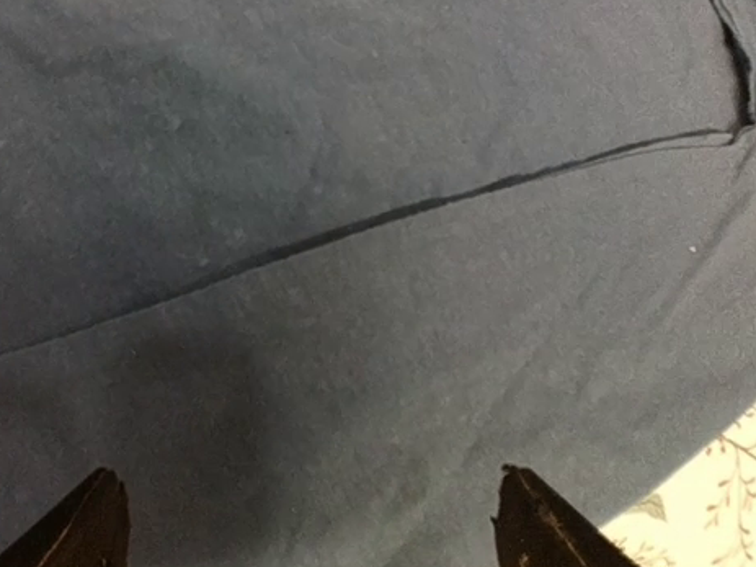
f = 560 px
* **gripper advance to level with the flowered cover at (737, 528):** 3.0 centimetres.
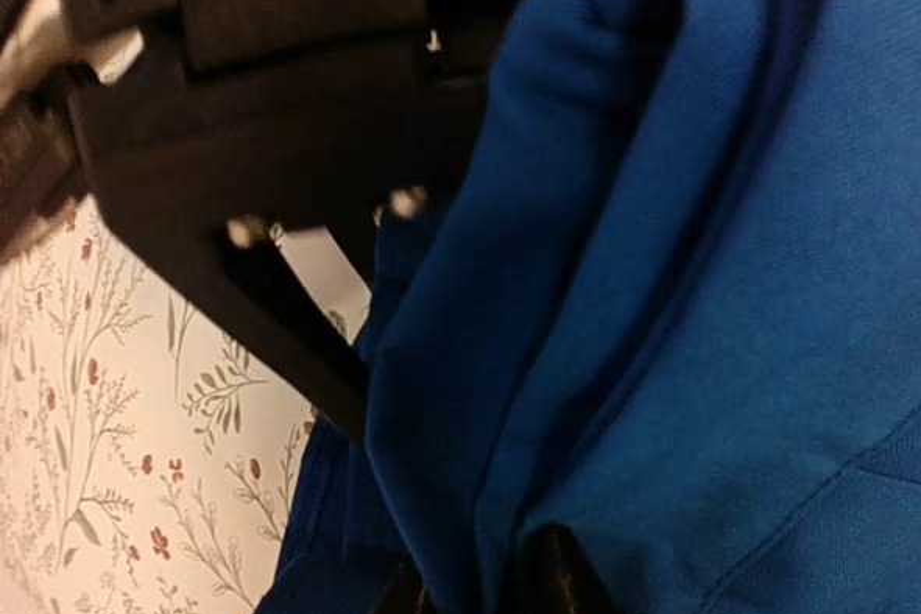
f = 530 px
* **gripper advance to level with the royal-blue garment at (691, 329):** 0.7 centimetres.
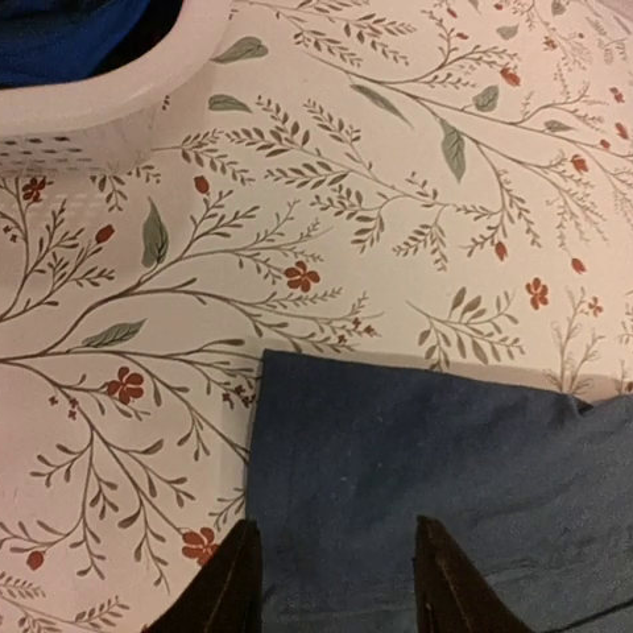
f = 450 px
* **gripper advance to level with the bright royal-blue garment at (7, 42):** 10.3 centimetres.
